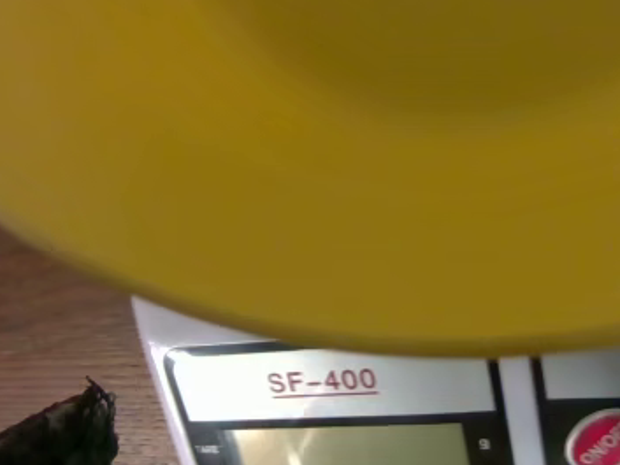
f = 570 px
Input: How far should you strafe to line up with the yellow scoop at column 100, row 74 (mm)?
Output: left by 29
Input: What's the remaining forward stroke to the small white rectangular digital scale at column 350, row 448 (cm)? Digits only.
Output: 1.2
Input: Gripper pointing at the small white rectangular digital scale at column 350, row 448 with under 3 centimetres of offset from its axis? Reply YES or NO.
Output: YES
